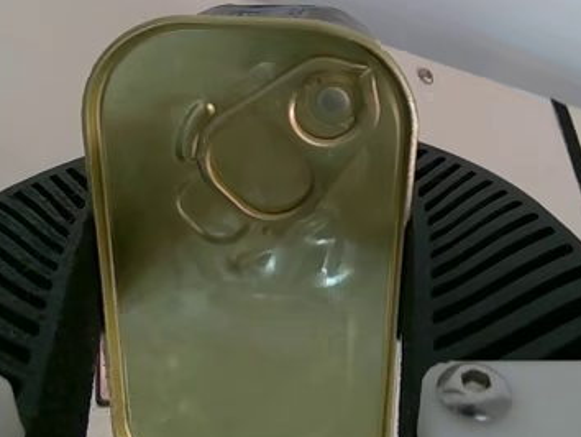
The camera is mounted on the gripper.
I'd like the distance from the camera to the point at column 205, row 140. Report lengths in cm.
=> 10.3 cm.
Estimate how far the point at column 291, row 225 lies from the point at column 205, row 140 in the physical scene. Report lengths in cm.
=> Estimated: 2.0 cm.
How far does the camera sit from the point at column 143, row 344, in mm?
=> Close to 115 mm.
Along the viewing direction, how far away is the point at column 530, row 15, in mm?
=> About 543 mm from the camera.
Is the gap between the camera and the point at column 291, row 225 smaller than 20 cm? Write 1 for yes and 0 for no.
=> 1
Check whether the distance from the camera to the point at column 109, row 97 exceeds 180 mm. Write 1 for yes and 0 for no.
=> 0
